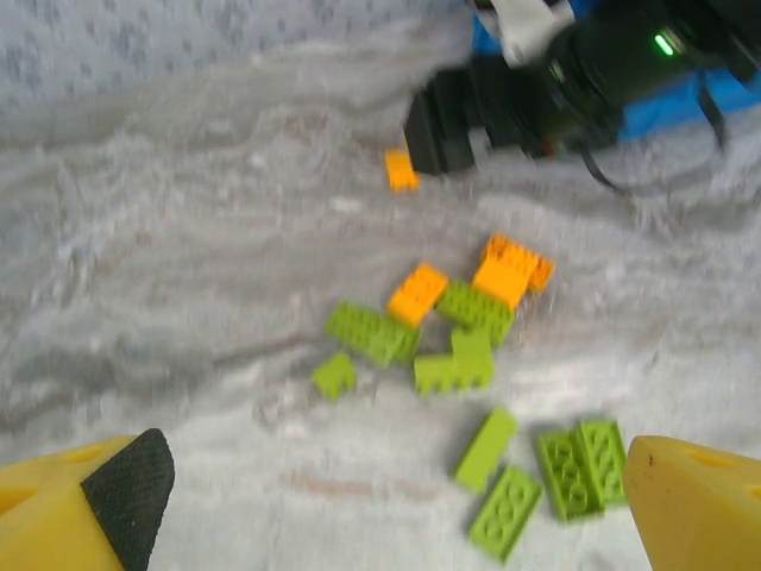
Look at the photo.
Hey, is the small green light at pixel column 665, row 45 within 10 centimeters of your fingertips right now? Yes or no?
no
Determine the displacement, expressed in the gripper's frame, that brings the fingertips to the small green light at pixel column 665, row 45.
right 11.6 centimeters, up 7.9 centimeters and forward 15.4 centimeters
